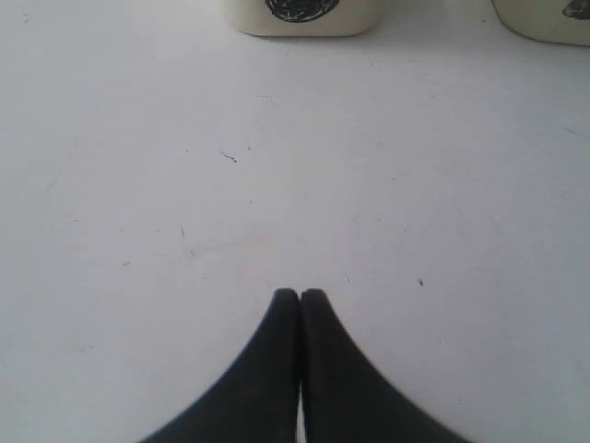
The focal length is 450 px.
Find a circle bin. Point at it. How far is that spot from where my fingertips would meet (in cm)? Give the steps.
Where the fingertips would meet: at (299, 322), depth ≈ 12.0 cm
Circle bin: at (259, 17), depth ≈ 40.9 cm
Ahead = object depth − fingertip depth = 40.9 − 12.0 = 28.9 cm
Right of the fingertips ≈ -3.2 cm
Down from the fingertips ≈ -19.6 cm
Straight-line distance = √(ahead² + right² + down²) = √(28.9² + (-3.2)² + (-19.6)²) = 35.1 cm
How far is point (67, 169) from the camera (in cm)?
29.3
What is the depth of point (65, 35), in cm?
40.4
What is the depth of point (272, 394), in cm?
7.1
